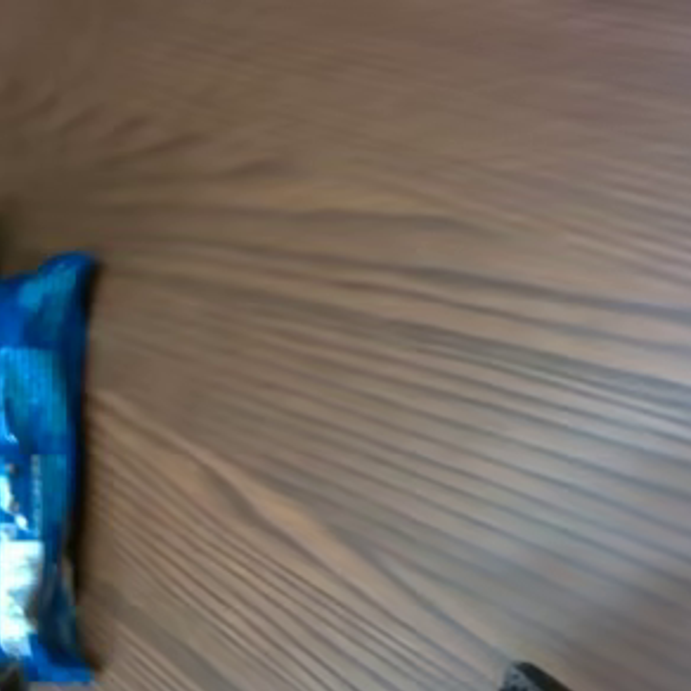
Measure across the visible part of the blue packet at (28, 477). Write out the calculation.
Physical size ≈ 17.1 cm
Edge pixels: (28, 680), (30, 273)
Apparent size = sqrt((30 - 28)^2 + (680 - 273)^2) = 407 px
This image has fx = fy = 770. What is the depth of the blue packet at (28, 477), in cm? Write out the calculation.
Depth = focal length * physical size / apparent size = 770 * 17.1 / 407 = 32.4 cm
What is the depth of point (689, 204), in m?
0.24
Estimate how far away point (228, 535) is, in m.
0.30
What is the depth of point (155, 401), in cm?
33.1
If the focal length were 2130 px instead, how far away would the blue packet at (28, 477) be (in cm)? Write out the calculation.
Depth = focal length * physical size / apparent size = 2130 * 17.1 / 407 = 89.5 cm
